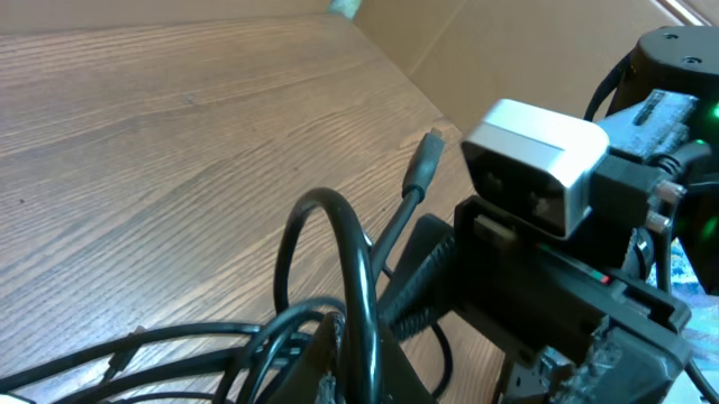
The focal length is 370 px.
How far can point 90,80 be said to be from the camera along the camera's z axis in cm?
44.6

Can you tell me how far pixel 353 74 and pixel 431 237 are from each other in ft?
2.243

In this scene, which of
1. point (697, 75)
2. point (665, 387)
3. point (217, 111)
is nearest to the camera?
point (665, 387)

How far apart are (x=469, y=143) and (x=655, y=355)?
92 millimetres

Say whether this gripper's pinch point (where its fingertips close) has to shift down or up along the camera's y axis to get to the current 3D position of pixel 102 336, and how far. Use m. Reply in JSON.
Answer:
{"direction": "down", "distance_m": 0.083}

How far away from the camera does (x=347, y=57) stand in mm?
815

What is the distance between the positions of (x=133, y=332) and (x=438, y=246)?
304 millimetres

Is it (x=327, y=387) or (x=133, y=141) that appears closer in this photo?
(x=327, y=387)

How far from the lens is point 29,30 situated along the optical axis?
440 millimetres

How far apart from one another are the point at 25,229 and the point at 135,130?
16.2 centimetres

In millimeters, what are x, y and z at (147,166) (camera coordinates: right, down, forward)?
(-249, -42, 424)

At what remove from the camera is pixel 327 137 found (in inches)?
24.59

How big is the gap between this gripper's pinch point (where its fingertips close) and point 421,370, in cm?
42.2

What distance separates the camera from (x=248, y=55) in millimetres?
636

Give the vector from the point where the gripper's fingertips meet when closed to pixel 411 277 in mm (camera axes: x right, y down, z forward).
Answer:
(24, 0, 70)

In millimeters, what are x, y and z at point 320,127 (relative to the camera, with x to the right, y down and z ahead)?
(-69, -130, 631)

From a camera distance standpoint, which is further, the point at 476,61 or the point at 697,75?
the point at 476,61

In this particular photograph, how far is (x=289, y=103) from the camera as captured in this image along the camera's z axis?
621 millimetres

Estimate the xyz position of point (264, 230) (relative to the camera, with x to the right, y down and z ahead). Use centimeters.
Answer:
(-12.1, 3.5, 46.0)

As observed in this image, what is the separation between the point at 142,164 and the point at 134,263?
0.412ft

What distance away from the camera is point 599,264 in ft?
0.485

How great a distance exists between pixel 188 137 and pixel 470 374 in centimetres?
49.9

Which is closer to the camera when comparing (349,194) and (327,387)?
(327,387)

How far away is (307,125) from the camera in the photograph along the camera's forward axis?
616 millimetres

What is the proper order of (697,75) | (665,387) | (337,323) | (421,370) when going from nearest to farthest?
1. (337,323)
2. (665,387)
3. (697,75)
4. (421,370)

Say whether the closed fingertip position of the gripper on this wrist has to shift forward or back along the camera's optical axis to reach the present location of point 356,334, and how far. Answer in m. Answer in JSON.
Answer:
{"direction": "back", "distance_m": 0.023}

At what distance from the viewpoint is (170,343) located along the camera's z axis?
1.111 feet
